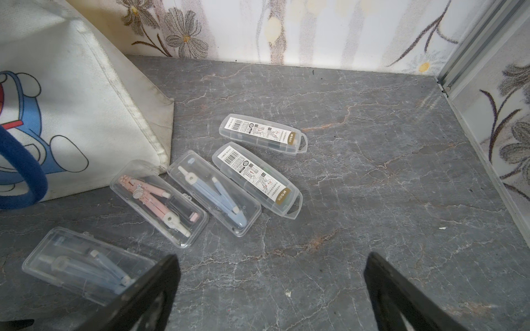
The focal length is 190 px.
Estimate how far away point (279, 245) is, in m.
0.224
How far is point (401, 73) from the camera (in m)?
0.404
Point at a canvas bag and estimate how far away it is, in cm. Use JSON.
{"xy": [86, 94], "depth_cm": 19.8}
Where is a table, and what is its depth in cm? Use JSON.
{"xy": [373, 200], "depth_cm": 25.2}
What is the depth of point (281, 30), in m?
0.402
